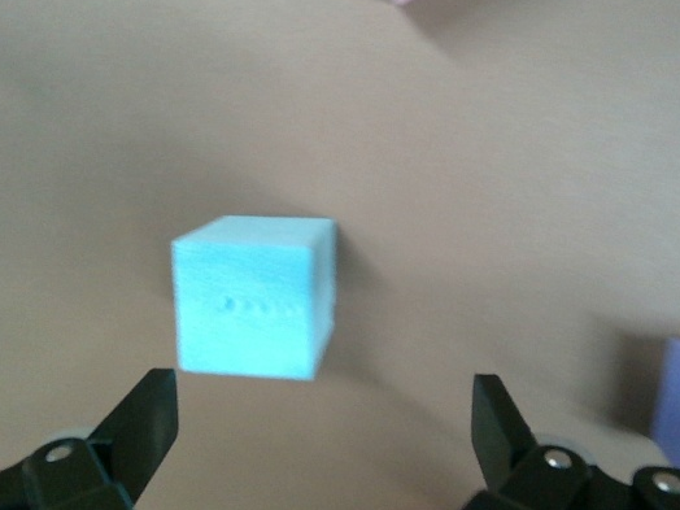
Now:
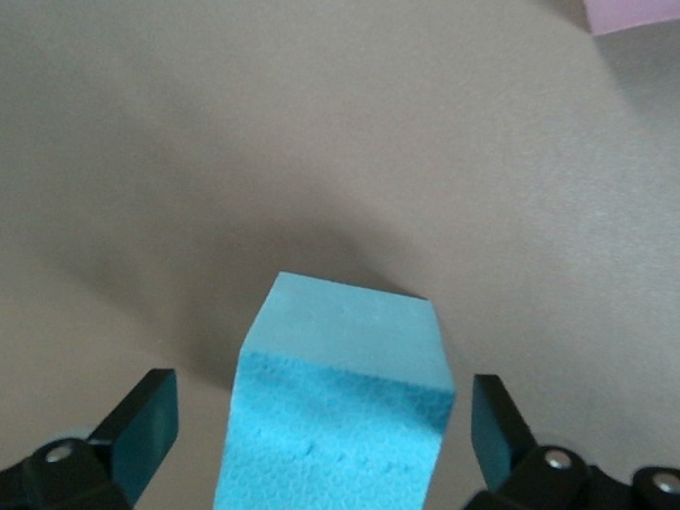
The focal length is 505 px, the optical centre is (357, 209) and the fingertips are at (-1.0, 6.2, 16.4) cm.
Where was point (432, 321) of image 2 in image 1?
[325, 226]
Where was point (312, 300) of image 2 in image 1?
[238, 224]
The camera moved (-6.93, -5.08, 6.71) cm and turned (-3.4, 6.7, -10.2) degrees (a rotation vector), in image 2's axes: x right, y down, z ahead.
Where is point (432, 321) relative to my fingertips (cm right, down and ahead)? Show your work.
Same point in image 1: (325, 226)
Lens distortion: small
With the camera's turn undone = (325, 226) rotated by (3.4, -6.7, 10.2) degrees = (265, 185)
Parallax in x = 265 − 432 = -167 px
Pixels from centre = 265 − 357 = -92 px
Depth = (focal length × move right − pixels from centre × move ahead) ÷ parallax = (505 × (-6.93) − (-92) × 6.71) ÷ (-167) = (-3499.65 − (-617.32)) ÷ (-167) = -2882.33 ÷ (-167) = 17.3 cm
Right of the camera = (x − centre x) × depth ÷ focal length = (432 − 357) × 17.3 ÷ 505 = 2.6 cm
Down from the camera = (y − centre y) × depth ÷ focal length = (321 − 209) × 17.3 ÷ 505 = 3.8 cm
Offset = (right, down, depth) − fingertips = (2.6, 3.8, 17.3) − (-1.0, 6.2, 16.4) = (3.6, -2.4, 0.9) cm
Between the fingers? no
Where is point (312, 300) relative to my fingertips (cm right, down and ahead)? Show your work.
Same point in image 1: (238, 224)
Lens distortion: small
With the camera's turn undone = (238, 224) rotated by (3.4, -6.7, 10.2) degrees = (176, 167)
Parallax in x = 176 − 312 = -136 px
Pixels from centre = 176 − 357 = -181 px
Depth = (focal length × move right − pixels from centre × move ahead) ÷ parallax = (505 × (-6.93) − (-181) × 6.71) ÷ (-136) = (-3499.65 − (-1214.51)) ÷ (-136) = -2285.14 ÷ (-136) = 16.8 cm
Right of the camera = (x − centre x) × depth ÷ focal length = (312 − 357) × 16.8 ÷ 505 = -1.5 cm
Down from the camera = (y − centre y) × depth ÷ focal length = (300 − 209) × 16.8 ÷ 505 = 3.0 cm
Offset = (right, down, depth) − fingertips = (-1.5, 3.0, 16.8) − (-1.0, 6.2, 16.4) = (-0.5, -3.2, 0.4) cm
Between the fingers? no
